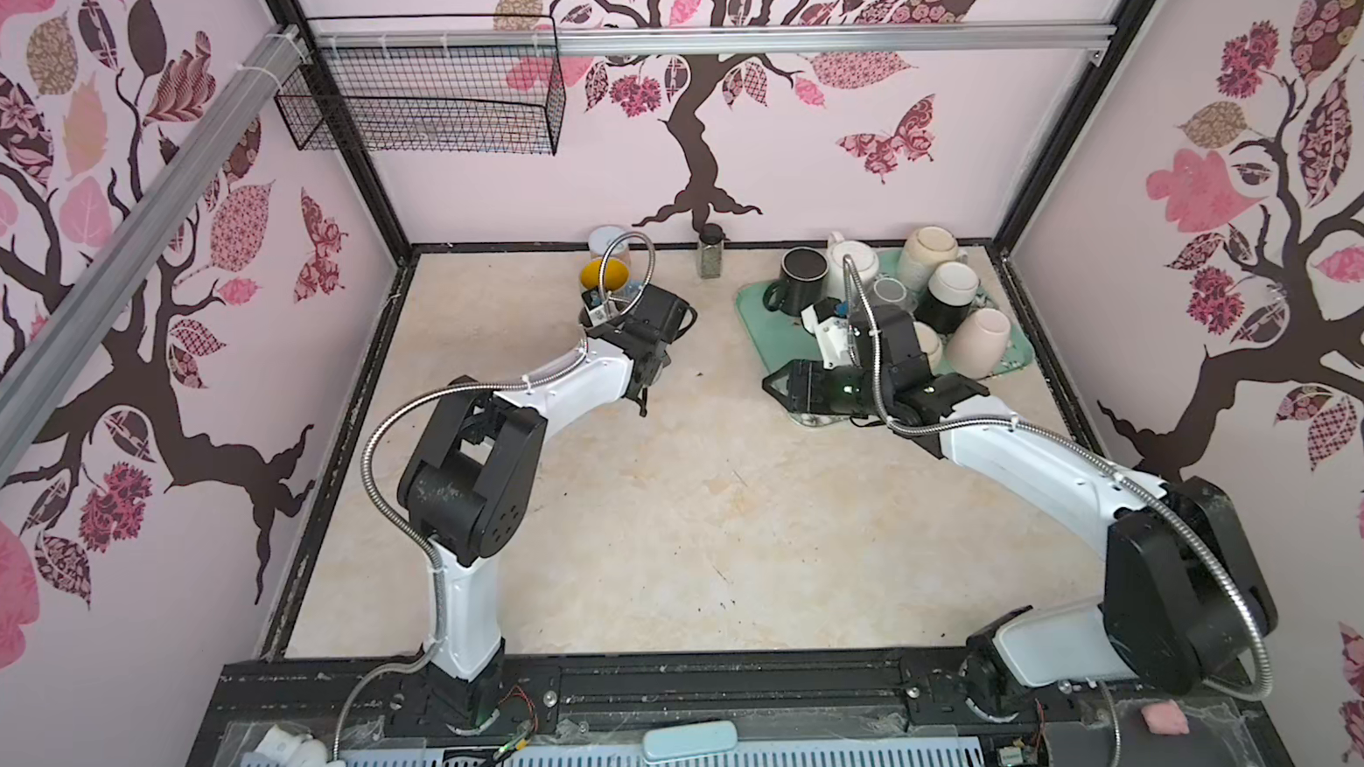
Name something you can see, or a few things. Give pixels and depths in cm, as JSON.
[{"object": "black mug white base", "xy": [952, 289], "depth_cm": 103.4}, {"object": "cream beige mug", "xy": [930, 246], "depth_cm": 110.6}, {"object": "pale pink mug", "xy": [982, 343], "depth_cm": 98.8}, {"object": "glass spice jar black lid", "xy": [711, 236], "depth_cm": 112.9}]
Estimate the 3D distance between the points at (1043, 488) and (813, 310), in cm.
34.9
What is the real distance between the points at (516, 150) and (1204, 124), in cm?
91.0
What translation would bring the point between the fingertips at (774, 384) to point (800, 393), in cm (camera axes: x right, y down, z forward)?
1.8, 0.1, -8.7
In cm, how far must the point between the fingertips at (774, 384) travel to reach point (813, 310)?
12.2
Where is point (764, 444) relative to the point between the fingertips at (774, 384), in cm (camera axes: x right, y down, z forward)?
0.0, 10.5, 10.3
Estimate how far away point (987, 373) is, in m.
1.043
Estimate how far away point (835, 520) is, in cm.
89.5
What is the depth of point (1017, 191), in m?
1.191
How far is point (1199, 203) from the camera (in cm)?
82.5
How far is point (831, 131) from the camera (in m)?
1.105
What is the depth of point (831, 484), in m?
0.931
